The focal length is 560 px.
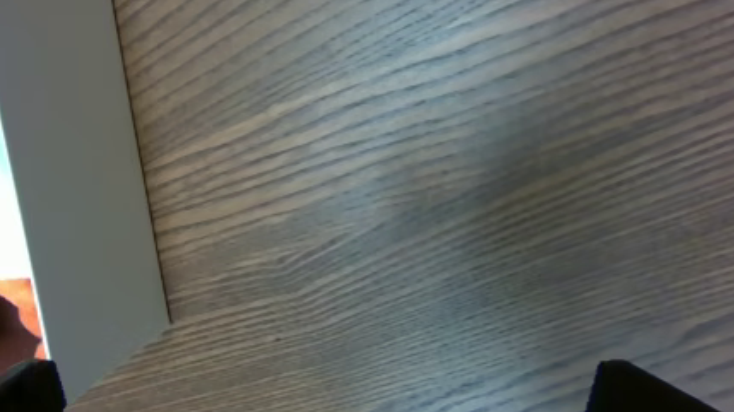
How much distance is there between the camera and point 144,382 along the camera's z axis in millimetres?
318

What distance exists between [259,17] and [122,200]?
114 mm

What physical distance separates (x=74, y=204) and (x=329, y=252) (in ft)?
0.401

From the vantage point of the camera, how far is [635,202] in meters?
0.254

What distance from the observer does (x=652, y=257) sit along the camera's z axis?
257mm

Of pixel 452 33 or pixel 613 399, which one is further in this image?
pixel 452 33

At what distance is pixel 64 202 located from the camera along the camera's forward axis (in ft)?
0.741

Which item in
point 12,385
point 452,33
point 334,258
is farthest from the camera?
point 334,258

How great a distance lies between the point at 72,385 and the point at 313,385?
0.122 metres

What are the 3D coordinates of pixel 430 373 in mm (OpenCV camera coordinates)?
(31, 84, 286)

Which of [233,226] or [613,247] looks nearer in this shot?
[613,247]

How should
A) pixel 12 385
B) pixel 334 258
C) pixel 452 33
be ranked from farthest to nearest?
pixel 334 258
pixel 452 33
pixel 12 385

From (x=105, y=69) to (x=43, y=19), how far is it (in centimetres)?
4.3

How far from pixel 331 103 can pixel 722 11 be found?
16.7cm

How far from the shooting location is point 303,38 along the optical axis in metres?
0.264

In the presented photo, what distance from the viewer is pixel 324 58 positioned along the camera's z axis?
0.265 metres

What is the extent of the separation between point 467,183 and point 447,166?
0.041ft

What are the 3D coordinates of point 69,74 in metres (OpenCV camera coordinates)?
(-0.133, -0.059, 0.234)

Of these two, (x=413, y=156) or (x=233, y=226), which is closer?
(x=413, y=156)

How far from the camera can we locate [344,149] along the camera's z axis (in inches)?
10.68

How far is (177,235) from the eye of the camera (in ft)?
0.972

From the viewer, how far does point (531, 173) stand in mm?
259

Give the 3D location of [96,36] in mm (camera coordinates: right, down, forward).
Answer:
(-132, -83, 258)
